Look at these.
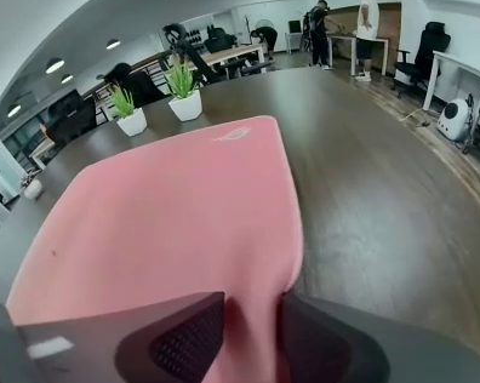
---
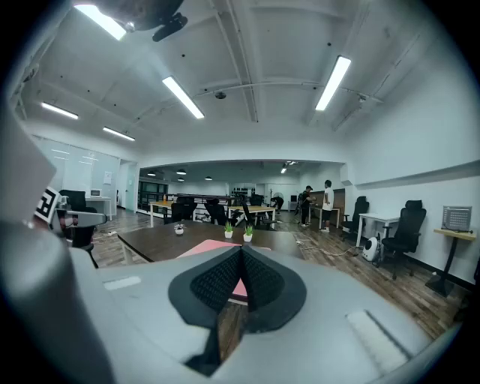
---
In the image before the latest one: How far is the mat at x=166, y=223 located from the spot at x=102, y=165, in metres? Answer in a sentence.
The estimated distance from the spot at x=102, y=165 to the mat at x=166, y=223 is 0.279 m.
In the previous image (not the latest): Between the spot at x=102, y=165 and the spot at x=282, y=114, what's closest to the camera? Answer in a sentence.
Looking at the spot at x=102, y=165 and the spot at x=282, y=114, what sits nearer the lens is the spot at x=282, y=114.
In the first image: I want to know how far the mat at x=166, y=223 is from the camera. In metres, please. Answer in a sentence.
The range from the camera to the mat at x=166, y=223 is 0.171 m.
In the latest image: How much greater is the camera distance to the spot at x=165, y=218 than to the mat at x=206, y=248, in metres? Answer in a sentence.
The depth gap between the mat at x=206, y=248 and the farther spot at x=165, y=218 is 1.364 m.
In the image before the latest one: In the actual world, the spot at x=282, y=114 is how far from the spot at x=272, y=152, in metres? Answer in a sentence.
The Euclidean distance from the spot at x=282, y=114 to the spot at x=272, y=152 measures 0.117 m.
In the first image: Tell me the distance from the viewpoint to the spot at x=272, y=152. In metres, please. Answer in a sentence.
The spot at x=272, y=152 appears at a camera distance of 0.209 m.
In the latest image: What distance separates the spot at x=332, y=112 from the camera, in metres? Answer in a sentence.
In camera coordinates, the spot at x=332, y=112 has a depth of 2.031 m.
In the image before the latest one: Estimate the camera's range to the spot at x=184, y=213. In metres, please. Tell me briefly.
The depth of the spot at x=184, y=213 is 0.175 m.
